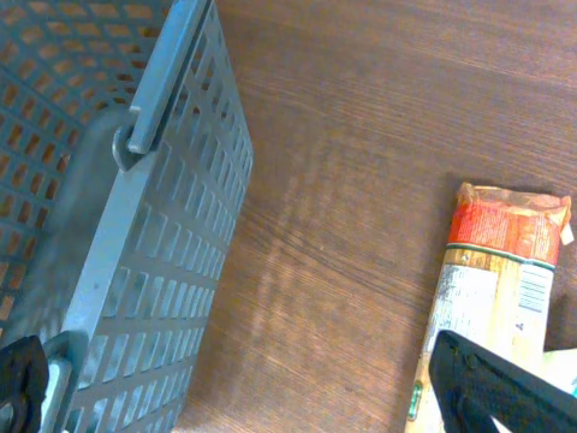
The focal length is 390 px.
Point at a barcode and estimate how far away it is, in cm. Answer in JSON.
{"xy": [535, 283], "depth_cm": 32.7}
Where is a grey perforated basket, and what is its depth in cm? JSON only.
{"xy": [25, 241], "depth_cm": 44.4}
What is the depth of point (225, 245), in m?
0.390
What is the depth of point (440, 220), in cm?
39.3
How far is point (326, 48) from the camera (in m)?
0.484
